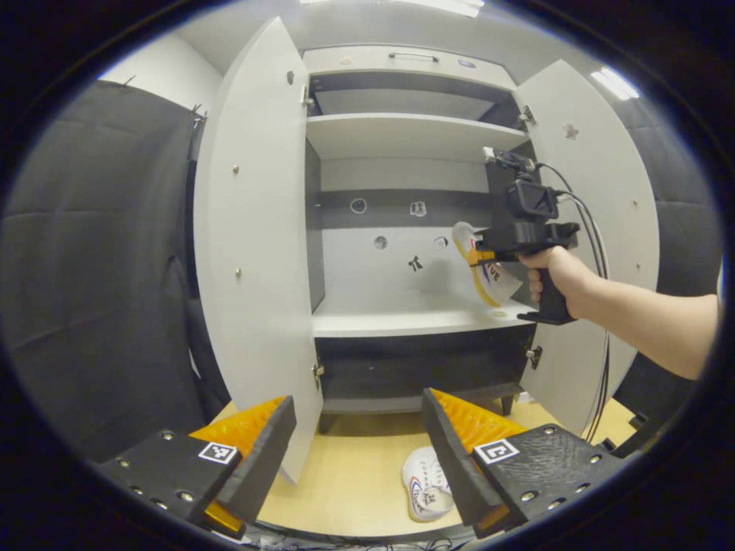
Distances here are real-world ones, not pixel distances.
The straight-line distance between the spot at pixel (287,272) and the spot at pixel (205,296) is 0.155m.
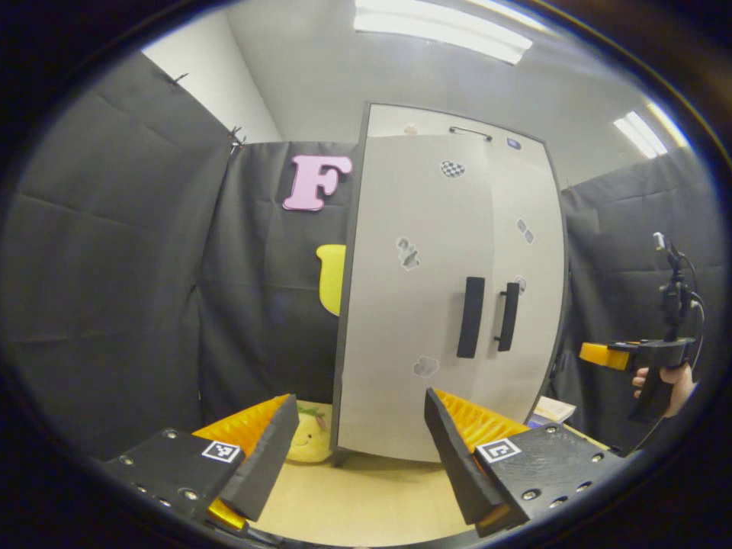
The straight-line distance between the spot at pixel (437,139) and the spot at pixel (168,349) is 1.199m.
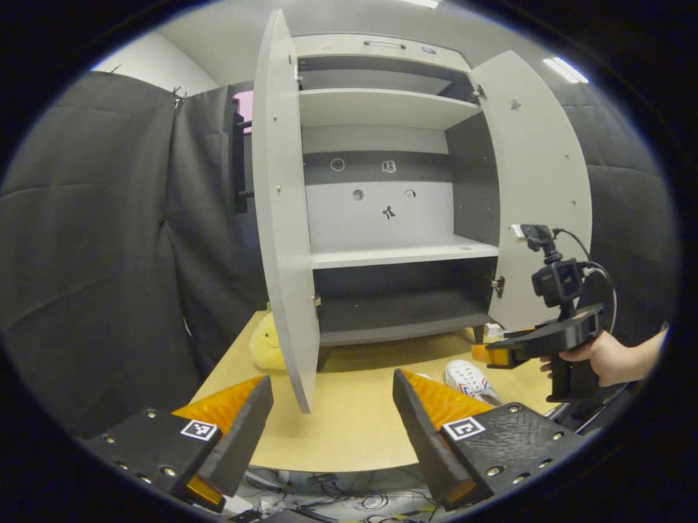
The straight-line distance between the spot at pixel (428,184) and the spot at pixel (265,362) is 0.754m.
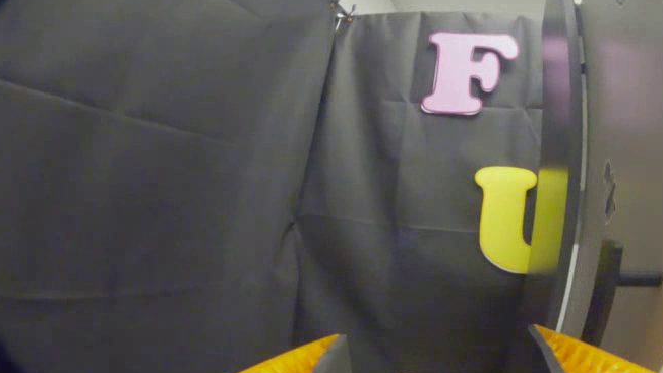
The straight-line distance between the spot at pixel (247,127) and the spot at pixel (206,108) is 0.152m.
